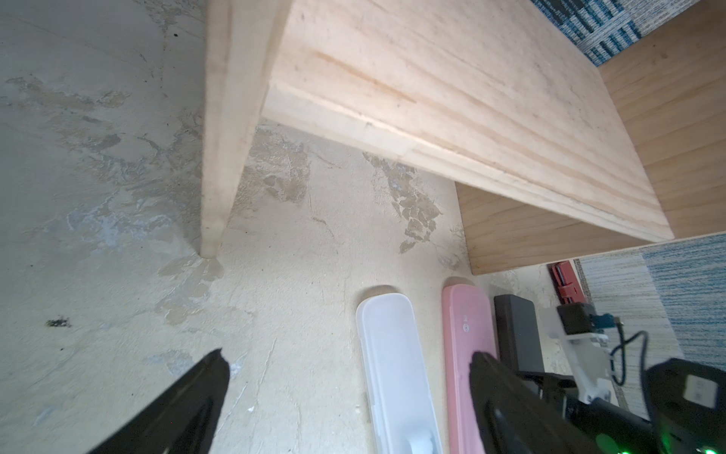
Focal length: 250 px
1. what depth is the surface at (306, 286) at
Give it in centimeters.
Depth: 27.0 centimeters.
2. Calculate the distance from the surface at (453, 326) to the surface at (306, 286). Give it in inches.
I'd say 8.1 inches.
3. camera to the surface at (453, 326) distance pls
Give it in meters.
Depth: 0.338 meters.
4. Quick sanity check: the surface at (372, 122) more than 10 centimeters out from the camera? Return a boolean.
False
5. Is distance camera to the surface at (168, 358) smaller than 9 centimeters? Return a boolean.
False
